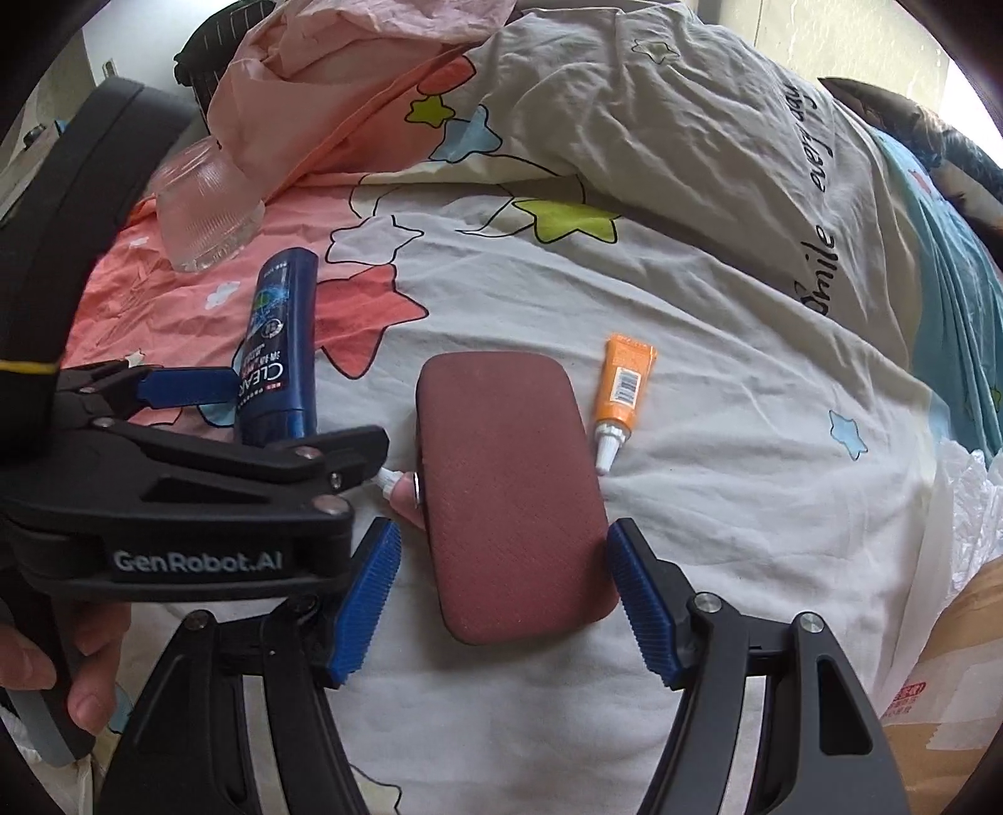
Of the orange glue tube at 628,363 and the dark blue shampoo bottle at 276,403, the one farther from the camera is the orange glue tube.
